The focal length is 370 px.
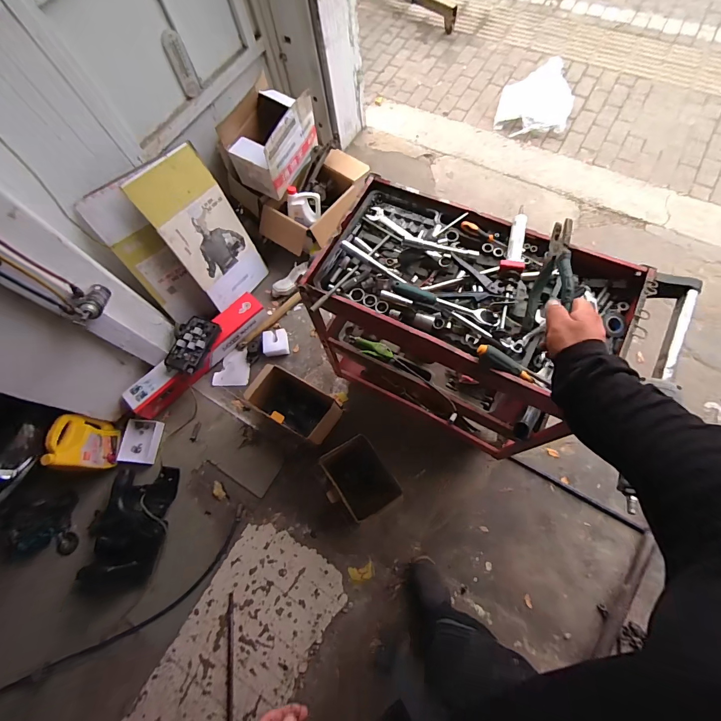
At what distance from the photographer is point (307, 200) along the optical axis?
5.598 ft

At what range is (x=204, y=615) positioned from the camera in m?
1.310

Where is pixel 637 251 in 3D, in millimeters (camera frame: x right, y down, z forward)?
(1320, -519, 1742)

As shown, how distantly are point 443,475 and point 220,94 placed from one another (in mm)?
1879

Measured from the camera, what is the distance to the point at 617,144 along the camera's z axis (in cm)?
203.7

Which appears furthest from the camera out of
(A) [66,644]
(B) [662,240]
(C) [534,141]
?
(C) [534,141]

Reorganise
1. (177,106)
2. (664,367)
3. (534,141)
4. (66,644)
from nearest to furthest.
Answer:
(664,367)
(66,644)
(177,106)
(534,141)

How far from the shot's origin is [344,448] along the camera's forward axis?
1303 mm

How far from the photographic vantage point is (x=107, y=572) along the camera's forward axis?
51.21 inches

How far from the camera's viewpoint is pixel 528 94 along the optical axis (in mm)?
2146

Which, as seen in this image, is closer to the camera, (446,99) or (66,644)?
(66,644)

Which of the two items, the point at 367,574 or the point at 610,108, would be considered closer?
the point at 367,574

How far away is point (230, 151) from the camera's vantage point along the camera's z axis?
4.949 ft

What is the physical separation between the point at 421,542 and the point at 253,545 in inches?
25.08

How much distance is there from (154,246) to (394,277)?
1.121 metres

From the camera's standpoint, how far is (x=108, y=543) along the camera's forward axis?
1311 millimetres

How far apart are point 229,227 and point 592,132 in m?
2.085

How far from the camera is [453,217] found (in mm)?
913

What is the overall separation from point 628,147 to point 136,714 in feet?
11.014

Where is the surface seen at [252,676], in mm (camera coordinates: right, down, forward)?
(-365, 1070, 1237)

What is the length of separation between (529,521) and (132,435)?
163.3 centimetres

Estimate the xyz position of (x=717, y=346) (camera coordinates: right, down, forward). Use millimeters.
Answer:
(1569, -60, 1604)

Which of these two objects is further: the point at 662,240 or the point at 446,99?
the point at 446,99
